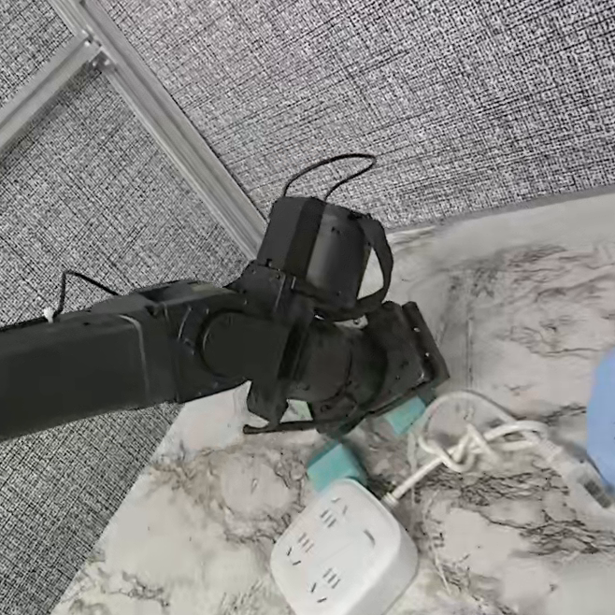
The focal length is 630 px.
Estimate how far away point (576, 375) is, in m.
0.484
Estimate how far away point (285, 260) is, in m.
0.407
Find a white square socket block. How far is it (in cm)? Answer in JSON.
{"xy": [341, 561], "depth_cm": 47.3}
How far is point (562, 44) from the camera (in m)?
0.526
